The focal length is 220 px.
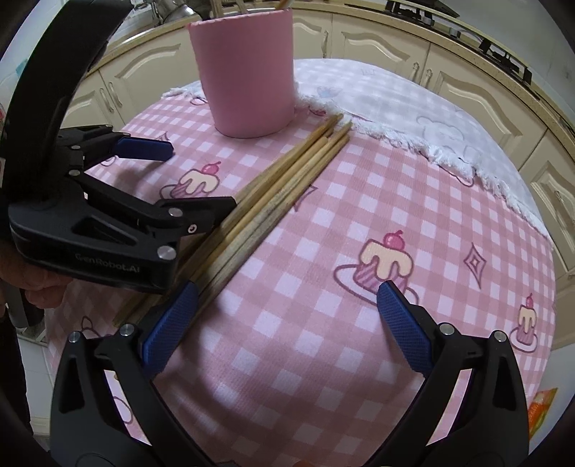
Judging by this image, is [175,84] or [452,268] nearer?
[452,268]

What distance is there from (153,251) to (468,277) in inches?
7.11

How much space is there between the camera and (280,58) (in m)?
0.134

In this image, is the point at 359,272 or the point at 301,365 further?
the point at 359,272

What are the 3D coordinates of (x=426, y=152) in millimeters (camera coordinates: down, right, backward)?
(-62, 124, -167)

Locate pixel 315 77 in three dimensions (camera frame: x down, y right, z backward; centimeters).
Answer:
(-18.8, 3.4, -24.6)

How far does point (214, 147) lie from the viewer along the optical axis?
0.180 m

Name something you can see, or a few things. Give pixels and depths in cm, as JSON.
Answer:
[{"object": "pink checked cloth", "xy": [323, 323], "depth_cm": 10.7}]

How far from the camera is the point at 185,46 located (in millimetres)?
665

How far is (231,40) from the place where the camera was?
0.107 metres

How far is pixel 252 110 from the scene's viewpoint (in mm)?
162

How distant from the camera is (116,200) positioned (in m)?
0.072

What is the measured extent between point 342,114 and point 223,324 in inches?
7.86

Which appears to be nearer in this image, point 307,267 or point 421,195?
point 307,267

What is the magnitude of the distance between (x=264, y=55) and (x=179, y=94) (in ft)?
0.643

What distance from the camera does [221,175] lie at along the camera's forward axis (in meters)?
0.162

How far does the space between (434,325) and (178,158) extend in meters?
0.215

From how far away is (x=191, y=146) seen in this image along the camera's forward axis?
0.601 feet
